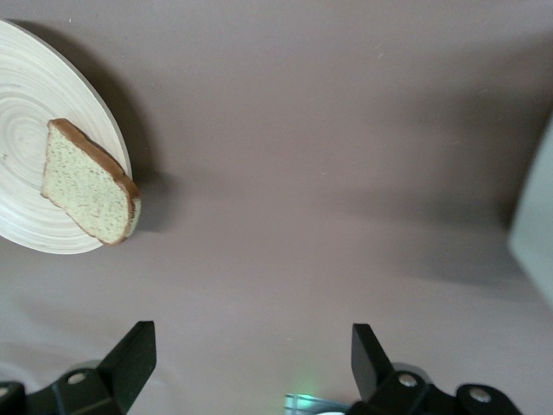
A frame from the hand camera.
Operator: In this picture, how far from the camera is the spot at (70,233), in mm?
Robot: About 454 mm.
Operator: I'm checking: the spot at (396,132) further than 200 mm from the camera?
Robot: Yes.
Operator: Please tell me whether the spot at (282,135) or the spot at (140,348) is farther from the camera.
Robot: The spot at (282,135).
